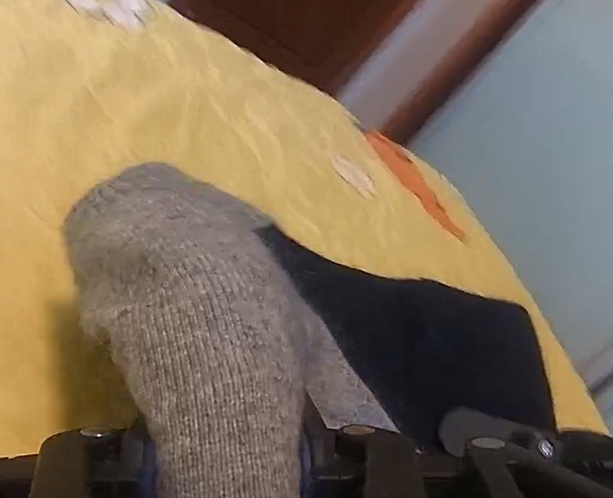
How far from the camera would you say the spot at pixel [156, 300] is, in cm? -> From the viewpoint of this photo, the spot at pixel [156, 300] is 14.4 centimeters away.
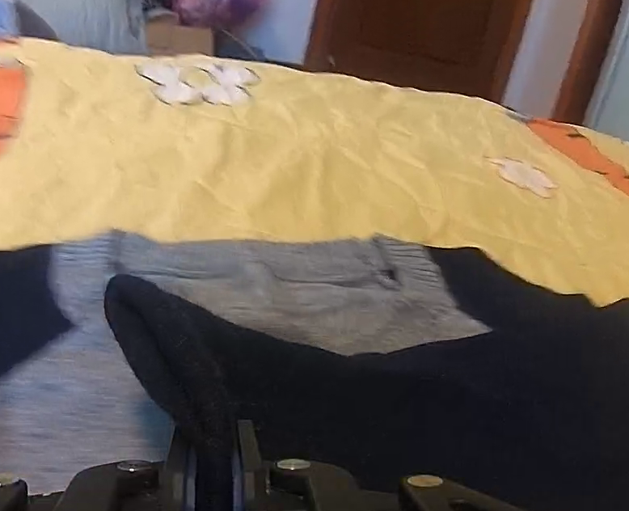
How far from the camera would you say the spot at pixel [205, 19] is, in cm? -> From the viewpoint of this photo, the spot at pixel [205, 19] is 176.7 centimeters away.
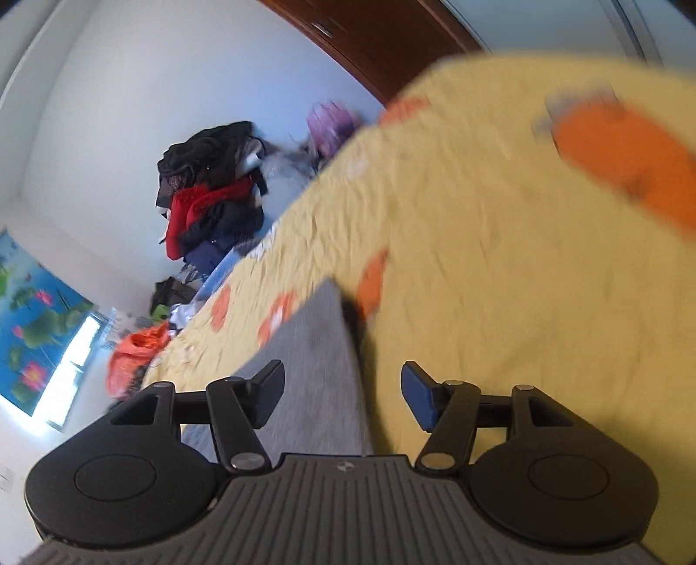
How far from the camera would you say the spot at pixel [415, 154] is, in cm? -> From the viewpoint of this photo, the spot at pixel [415, 154] is 40.7 centimeters away.
